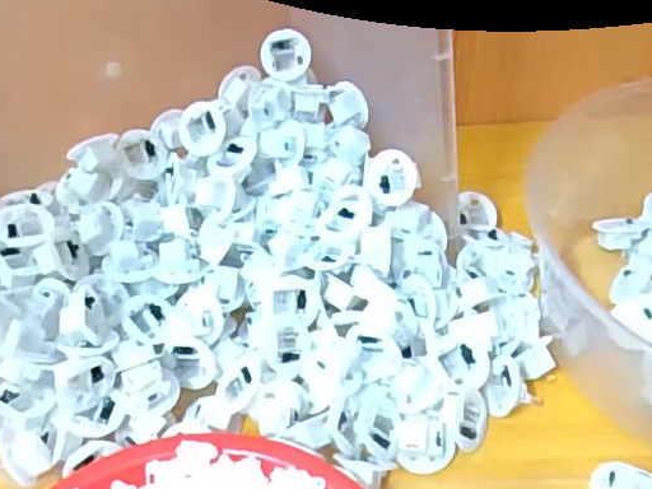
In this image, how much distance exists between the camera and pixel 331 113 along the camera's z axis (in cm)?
45.9

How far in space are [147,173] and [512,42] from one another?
0.28 m

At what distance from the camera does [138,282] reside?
41.5cm

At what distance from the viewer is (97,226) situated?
407mm

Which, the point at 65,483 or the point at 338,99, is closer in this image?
the point at 65,483

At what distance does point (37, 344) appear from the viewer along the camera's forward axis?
0.37 m

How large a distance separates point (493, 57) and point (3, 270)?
0.37 metres

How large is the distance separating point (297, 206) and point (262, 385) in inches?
4.53

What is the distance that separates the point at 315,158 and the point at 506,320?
0.15m

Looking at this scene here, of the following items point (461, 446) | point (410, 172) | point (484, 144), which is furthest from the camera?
point (484, 144)

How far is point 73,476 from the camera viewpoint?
35.6cm

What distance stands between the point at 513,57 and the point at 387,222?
0.19 metres

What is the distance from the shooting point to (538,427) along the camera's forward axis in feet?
1.28

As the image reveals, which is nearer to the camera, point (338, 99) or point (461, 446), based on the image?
point (461, 446)

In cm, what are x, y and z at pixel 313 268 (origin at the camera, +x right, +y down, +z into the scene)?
(-0.7, 1.4, 42.9)

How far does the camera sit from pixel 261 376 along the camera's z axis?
382 mm

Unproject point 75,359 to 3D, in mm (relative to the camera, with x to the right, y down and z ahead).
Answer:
(-131, 61, 369)

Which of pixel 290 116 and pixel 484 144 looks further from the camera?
pixel 484 144

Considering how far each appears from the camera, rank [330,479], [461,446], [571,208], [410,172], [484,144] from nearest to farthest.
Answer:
[330,479] < [461,446] < [410,172] < [571,208] < [484,144]

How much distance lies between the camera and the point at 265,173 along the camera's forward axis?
46.1cm

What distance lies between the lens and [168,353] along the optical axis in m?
0.40

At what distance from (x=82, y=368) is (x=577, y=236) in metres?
0.32

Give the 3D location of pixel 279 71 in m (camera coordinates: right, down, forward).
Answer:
(-0.031, -0.115, 0.472)
